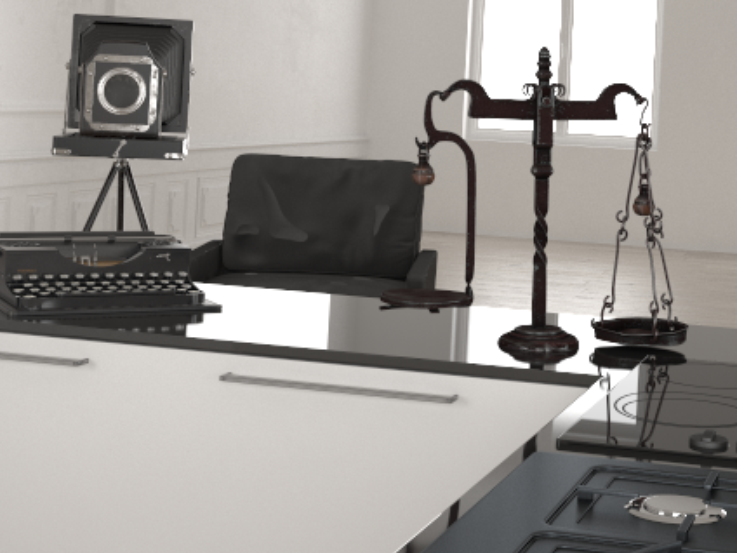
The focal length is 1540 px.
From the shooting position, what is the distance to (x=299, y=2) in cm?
1214

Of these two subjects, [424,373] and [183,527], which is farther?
[183,527]

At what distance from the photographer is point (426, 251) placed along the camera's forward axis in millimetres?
6599

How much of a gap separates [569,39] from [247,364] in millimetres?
11136

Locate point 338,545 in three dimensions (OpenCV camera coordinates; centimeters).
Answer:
(-4, 40, 244)

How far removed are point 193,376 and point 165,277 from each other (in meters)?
0.42

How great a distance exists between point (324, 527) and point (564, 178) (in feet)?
36.0

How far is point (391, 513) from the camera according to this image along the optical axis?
7.89 ft

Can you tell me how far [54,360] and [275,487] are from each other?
40cm

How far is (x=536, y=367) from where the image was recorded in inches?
91.2

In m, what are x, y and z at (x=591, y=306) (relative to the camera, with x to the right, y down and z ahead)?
(1.35, 0.19, 9.32)

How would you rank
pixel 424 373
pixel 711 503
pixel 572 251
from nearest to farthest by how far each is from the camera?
pixel 711 503, pixel 424 373, pixel 572 251

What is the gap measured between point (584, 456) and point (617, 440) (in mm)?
92

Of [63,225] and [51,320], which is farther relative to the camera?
[63,225]

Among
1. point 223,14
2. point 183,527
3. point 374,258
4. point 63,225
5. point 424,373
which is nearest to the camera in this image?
point 424,373

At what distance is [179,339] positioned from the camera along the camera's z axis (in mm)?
2499

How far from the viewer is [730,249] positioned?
42.0ft

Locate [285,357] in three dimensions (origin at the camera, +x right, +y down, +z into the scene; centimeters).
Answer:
(-12, 12, 246)

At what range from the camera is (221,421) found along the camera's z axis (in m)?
2.49

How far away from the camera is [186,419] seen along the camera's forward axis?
251 cm

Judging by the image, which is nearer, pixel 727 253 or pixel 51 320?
pixel 51 320

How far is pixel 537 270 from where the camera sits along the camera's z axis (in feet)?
8.21

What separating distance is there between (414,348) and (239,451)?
31 centimetres
